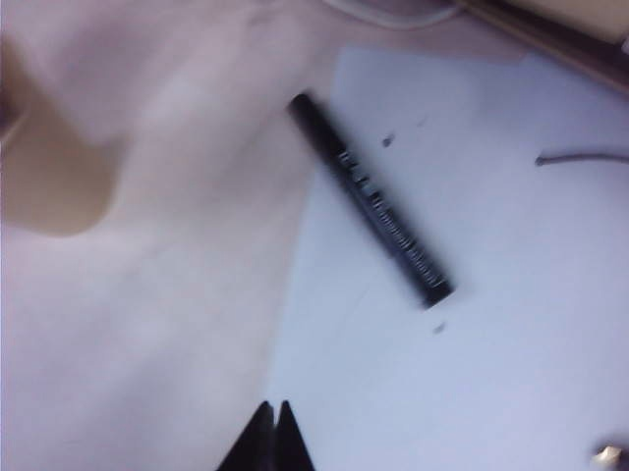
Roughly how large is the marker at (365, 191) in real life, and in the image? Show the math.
True size ≈ 13.9 cm
Edge pixels: (298, 96), (442, 300)
Size in pixels = √((442 - 298)² + (300 - 96)²) = 250 px
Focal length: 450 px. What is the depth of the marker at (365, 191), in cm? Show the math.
Distance = focal length · true size / size in pixels = 450 · 13.9 / 250 = 25.0 cm
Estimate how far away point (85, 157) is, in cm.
22.7
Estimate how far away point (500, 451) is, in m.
0.21
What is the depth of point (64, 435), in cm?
22.3
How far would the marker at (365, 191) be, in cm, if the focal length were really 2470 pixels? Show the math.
Distance = focal length · true size / size in pixels = 2470 · 13.9 / 250 = 137.3 cm
